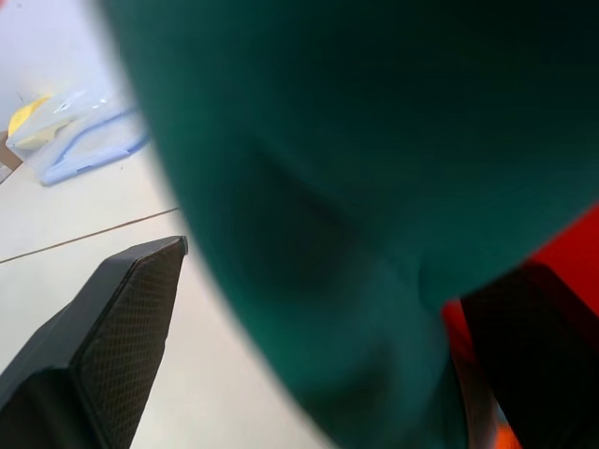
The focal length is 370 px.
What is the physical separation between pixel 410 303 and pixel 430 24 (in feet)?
0.168

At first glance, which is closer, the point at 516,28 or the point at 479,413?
the point at 516,28

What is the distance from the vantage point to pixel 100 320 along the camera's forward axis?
0.060 meters

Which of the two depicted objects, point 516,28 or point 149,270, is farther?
point 149,270

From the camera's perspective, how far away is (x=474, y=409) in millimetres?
79

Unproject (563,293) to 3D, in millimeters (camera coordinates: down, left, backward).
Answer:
(12, -47, -63)

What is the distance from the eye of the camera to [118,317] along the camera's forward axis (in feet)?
0.212

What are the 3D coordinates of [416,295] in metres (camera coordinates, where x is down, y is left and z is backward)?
(0.015, -0.025, -0.075)

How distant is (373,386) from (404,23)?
0.068 m

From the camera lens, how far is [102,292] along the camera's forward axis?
67 millimetres

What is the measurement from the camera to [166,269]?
0.285 feet

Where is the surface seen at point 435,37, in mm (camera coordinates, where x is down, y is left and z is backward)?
(-31, -24, -61)

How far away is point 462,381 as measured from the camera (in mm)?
80

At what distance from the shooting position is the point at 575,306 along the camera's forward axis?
2.43 inches

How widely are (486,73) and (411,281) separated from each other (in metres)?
0.040

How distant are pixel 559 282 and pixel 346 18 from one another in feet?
0.198

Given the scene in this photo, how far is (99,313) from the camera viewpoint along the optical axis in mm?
61

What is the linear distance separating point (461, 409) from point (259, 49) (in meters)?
0.086

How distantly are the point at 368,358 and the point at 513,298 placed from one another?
0.031 meters

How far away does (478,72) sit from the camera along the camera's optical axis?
6.1cm
